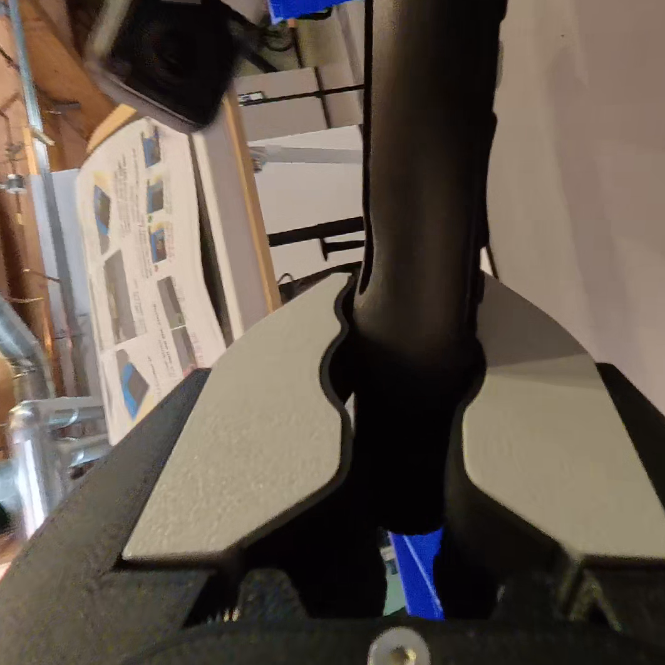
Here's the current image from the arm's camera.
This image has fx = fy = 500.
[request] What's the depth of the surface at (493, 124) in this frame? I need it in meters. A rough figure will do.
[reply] about 0.08 meters
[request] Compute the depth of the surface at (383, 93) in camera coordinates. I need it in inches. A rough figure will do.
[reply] about 3 inches
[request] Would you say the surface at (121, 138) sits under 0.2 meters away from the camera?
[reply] no
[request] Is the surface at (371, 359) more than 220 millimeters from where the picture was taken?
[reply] no
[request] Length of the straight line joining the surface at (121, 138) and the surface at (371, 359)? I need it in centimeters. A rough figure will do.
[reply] about 46 centimeters
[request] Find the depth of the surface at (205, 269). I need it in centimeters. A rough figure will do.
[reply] about 41 centimeters
